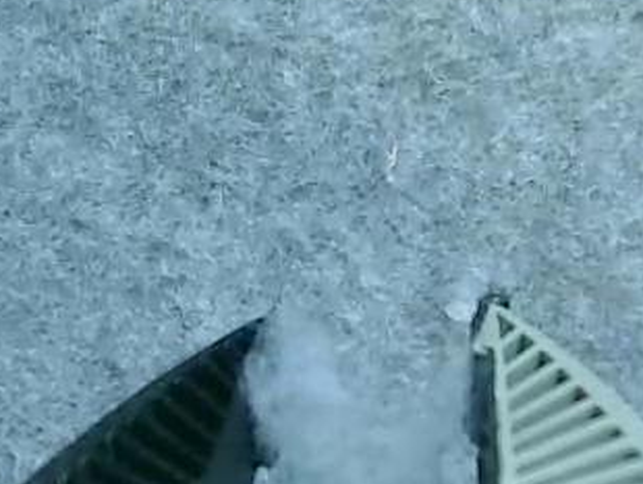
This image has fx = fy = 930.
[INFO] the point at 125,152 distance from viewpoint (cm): 17.6
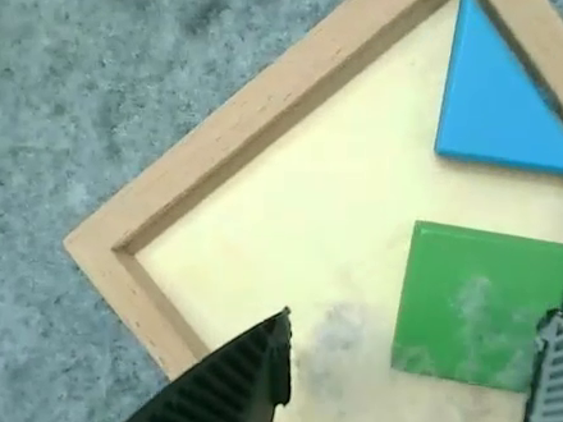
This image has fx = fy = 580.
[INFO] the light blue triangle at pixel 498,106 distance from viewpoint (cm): 11.8
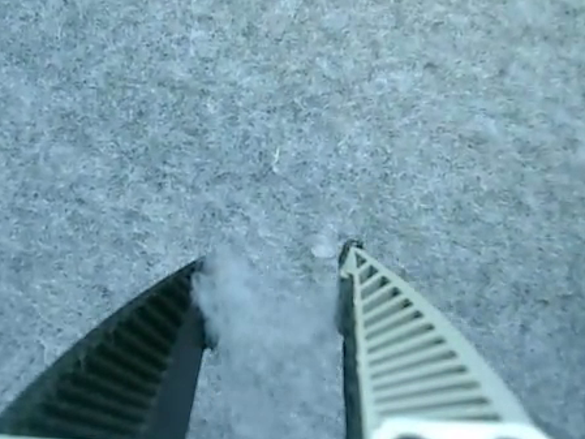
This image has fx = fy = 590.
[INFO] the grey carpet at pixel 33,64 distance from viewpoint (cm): 17.5
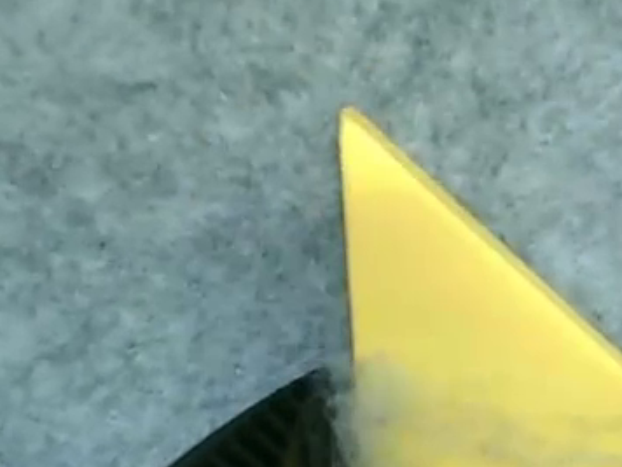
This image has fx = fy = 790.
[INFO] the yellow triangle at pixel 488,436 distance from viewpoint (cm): 10.0
